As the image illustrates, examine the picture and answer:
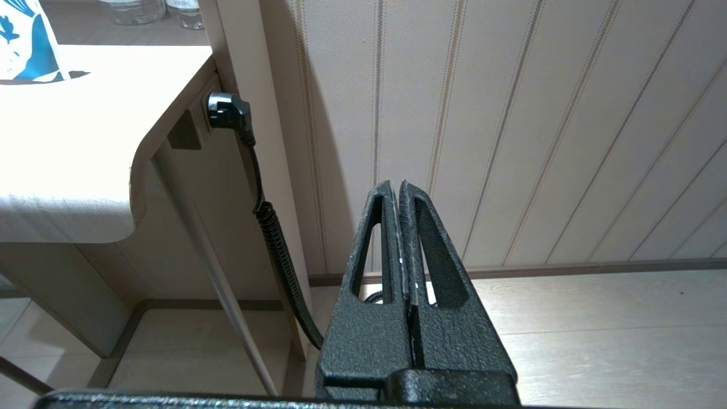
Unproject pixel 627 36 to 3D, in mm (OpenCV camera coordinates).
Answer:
(399, -248, 549)

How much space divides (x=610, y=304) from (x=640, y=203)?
0.316 meters

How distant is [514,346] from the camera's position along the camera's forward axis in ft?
3.017

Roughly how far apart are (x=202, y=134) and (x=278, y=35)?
0.258 meters

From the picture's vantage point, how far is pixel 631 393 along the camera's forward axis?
2.724ft

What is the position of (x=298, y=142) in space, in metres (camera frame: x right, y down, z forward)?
(-0.122, -0.111, 0.684)

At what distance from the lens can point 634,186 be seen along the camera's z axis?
79.0 cm

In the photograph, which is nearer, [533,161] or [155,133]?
[155,133]

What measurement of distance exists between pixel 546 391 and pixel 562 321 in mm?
195

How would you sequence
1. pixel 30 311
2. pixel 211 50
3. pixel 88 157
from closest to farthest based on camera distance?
pixel 88 157
pixel 211 50
pixel 30 311

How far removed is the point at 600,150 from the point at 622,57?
0.195 meters

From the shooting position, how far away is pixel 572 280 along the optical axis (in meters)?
1.037

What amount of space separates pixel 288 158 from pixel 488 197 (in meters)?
0.437

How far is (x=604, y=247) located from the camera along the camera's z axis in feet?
3.159

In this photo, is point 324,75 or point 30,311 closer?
point 324,75

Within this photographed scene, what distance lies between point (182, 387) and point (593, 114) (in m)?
1.066

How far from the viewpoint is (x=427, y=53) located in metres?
0.563

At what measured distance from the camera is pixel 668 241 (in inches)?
37.44

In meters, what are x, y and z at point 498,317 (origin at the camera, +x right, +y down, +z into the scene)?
(0.362, 0.310, 0.976)

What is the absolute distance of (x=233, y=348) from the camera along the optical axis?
934mm

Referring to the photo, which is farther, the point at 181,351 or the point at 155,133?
the point at 181,351

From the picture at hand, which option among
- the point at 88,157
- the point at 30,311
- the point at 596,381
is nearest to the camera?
the point at 88,157

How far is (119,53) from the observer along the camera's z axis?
36.0 cm
